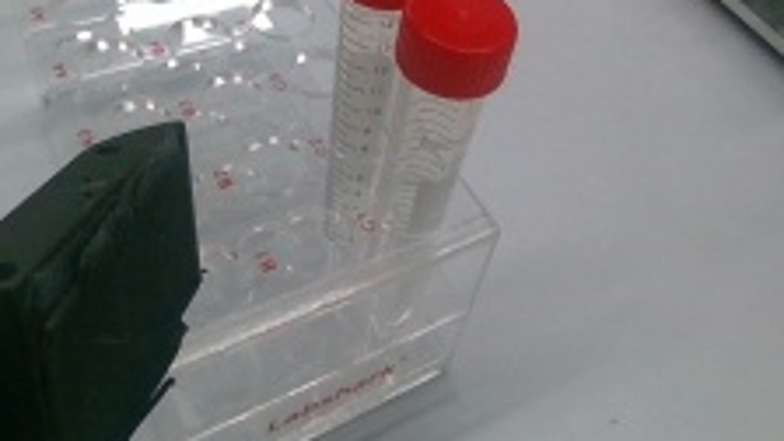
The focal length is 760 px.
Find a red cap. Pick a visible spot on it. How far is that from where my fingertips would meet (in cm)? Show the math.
Where the fingertips would meet: at (491, 164), depth ≈ 11.2 cm
Red cap: at (456, 33), depth ≈ 13.0 cm
Forward = object depth − fingertip depth = 13.0 − 11.2 = 1.8 cm
Right of the fingertips ≈ -0.4 cm
Down from the fingertips ≈ -2.2 cm
Total distance = √(forward² + right² + down²) = √(1.8² + (-0.4)² + (-2.2)²) = 2.9 cm
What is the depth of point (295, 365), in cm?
17.2
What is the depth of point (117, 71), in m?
0.192
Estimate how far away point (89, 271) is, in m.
0.069
